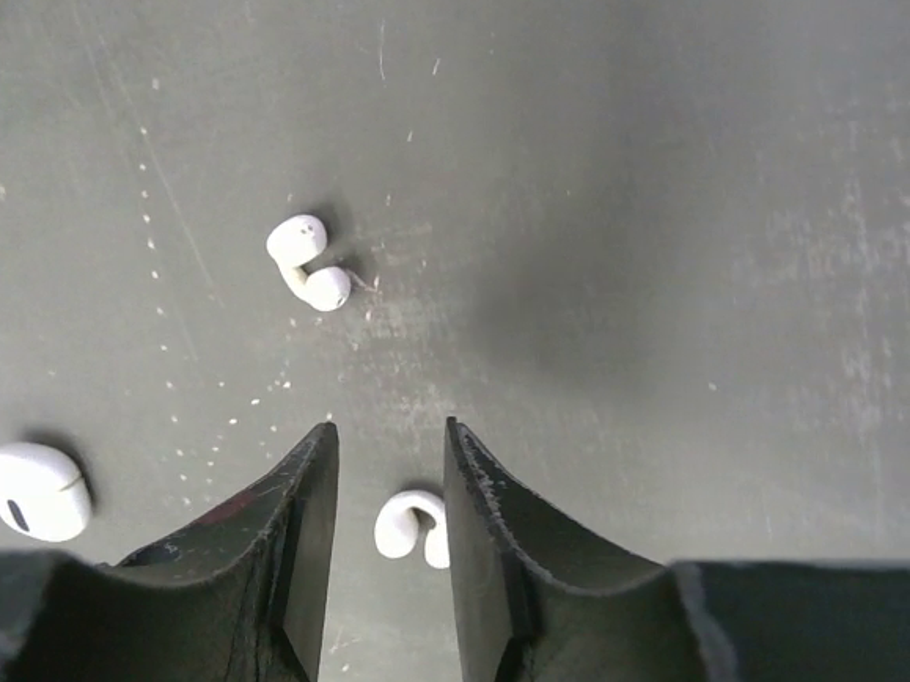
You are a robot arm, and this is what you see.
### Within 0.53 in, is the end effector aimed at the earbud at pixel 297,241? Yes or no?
no

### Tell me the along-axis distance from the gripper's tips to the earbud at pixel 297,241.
approximately 50 mm

